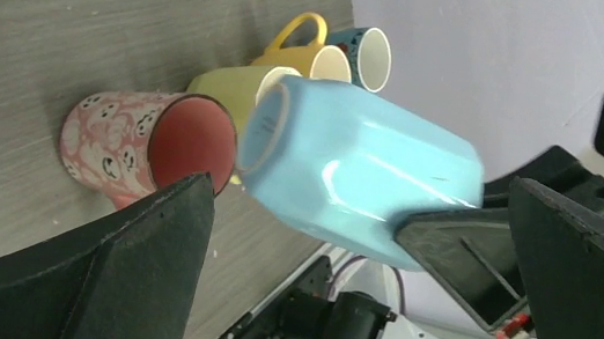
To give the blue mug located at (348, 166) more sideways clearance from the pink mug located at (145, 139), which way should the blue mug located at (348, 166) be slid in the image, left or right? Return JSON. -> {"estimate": "right"}
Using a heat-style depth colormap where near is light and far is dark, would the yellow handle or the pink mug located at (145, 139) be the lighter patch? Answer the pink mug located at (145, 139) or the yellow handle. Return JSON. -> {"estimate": "the pink mug"}
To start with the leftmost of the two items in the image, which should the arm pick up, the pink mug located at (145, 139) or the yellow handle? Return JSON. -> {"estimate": "the pink mug"}
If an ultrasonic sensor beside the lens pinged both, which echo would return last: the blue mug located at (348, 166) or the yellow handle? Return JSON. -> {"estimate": "the yellow handle"}
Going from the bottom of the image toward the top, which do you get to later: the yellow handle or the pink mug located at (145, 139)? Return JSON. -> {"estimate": "the yellow handle"}
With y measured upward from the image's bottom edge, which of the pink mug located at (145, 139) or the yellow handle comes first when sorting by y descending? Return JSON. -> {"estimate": "the yellow handle"}
